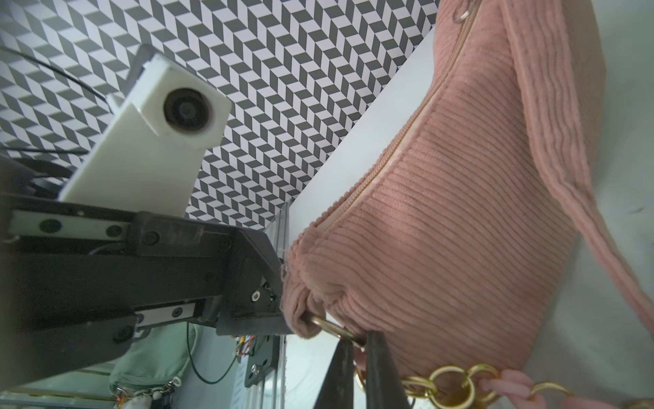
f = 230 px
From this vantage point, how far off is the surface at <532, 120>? 4.4 inches
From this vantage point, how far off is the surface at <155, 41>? 16.4 inches
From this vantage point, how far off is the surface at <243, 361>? 14.7 inches
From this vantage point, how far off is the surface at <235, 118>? 19.7 inches
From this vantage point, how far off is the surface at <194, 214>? 23.6 inches
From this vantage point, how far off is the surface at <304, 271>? 3.6 inches
